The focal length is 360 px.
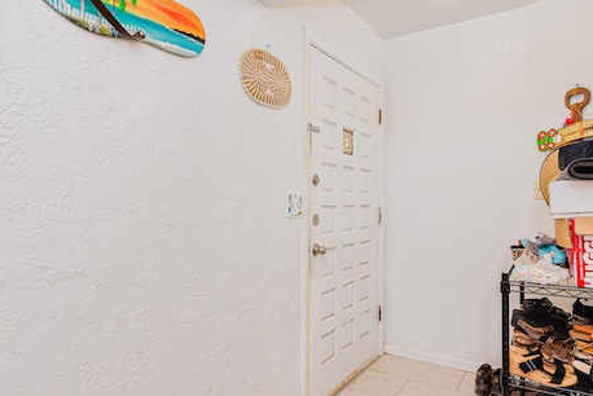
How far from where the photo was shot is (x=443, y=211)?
8.23ft

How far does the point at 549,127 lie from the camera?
6.87ft

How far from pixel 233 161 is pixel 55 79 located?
0.66m

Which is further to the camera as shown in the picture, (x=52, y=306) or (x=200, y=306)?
(x=200, y=306)

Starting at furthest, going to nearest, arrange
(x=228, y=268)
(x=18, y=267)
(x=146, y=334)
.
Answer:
(x=228, y=268)
(x=146, y=334)
(x=18, y=267)

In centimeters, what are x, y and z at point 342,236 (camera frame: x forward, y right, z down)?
(228, 31, 25)

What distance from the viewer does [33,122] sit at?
1029 mm

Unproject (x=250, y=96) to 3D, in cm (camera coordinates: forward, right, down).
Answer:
(164, -19, -46)

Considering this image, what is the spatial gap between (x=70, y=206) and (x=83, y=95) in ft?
1.08

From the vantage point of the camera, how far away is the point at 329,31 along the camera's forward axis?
2181mm

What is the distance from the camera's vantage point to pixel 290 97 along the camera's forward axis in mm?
1864

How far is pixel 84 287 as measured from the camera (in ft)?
3.66

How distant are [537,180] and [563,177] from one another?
1120 millimetres

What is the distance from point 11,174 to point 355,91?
1949 mm

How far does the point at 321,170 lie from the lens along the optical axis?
82.8 inches

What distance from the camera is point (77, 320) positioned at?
110 cm

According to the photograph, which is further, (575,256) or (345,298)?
(345,298)

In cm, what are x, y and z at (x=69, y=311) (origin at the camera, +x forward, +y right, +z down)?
(108, -63, 32)

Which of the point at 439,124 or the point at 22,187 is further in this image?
the point at 439,124

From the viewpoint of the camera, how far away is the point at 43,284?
40.9 inches

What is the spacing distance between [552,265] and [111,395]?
164cm

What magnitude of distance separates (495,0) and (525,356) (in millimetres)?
2106

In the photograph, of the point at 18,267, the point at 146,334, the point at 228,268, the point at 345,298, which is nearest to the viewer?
the point at 18,267
